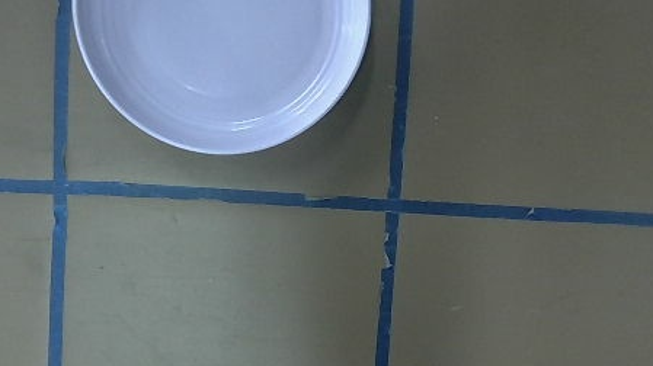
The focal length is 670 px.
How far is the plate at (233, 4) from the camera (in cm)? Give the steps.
Physical size ≈ 20.2 cm
Edges: (73, 4), (370, 4)
Apparent size = 370 - 73 = 297 px
Distance = focal length * physical size / apparent size = 670 * 20.2 / 297 = 45.6 cm
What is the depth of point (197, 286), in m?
0.50
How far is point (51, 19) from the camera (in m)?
0.48
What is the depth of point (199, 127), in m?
0.48
